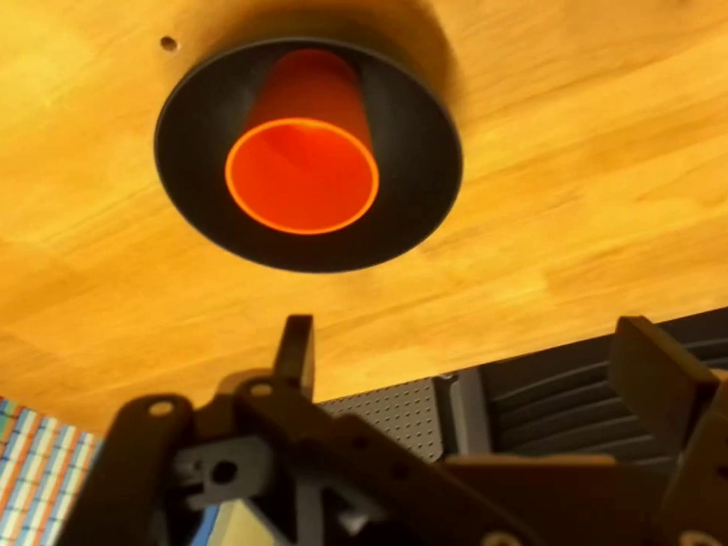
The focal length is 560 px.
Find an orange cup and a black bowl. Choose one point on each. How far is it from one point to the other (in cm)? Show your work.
Orange cup: pixel (301, 165), depth ~ 33.0 cm
Black bowl: pixel (213, 95), depth ~ 31.5 cm
Difference in the image plane ~ 6.1 cm
Depth difference = 33.0 - 31.5 = 1.5 cm
Total distance = sqrt(difference in the image plane**2 + depth difference**2) = sqrt(6.1**2 + 1.5**2) = 6.3 cm
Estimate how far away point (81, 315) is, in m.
0.558
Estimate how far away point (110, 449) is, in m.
0.096
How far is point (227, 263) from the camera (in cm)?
48.9
